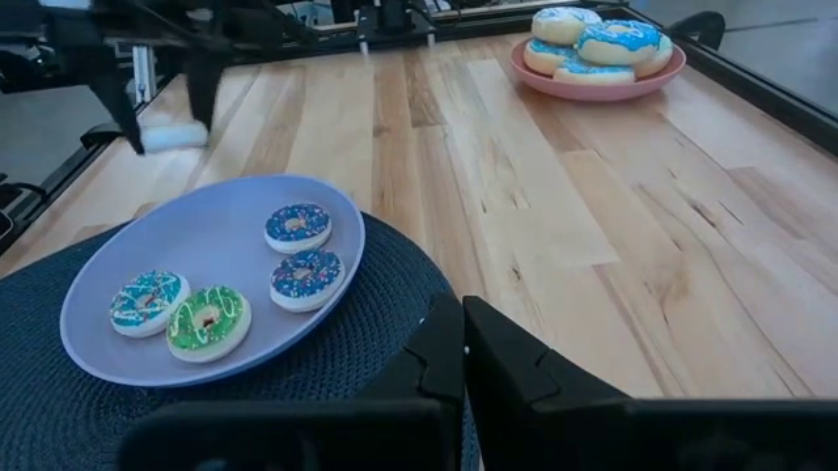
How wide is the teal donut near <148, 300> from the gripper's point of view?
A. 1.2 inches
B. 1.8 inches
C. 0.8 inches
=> B. 1.8 inches
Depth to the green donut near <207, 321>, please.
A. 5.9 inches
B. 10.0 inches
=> B. 10.0 inches
